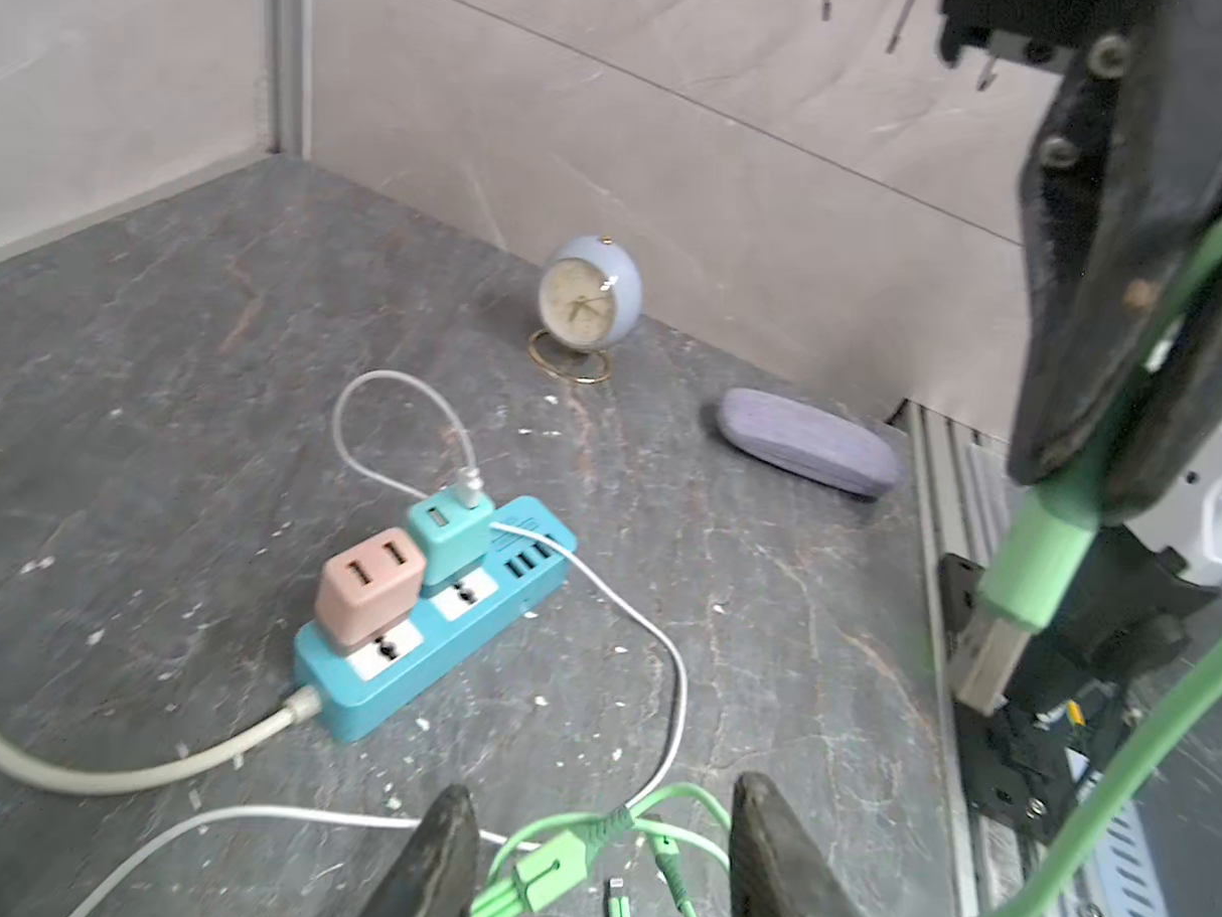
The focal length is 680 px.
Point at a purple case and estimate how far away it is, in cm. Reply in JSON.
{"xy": [805, 442], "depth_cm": 55.6}
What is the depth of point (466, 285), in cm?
63.2
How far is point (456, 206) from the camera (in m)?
0.772
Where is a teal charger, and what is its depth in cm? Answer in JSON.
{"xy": [451, 540], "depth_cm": 33.0}
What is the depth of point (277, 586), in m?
0.366
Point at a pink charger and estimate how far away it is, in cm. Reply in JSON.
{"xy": [368, 598], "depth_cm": 29.3}
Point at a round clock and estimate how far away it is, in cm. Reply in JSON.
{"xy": [587, 295], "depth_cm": 55.6}
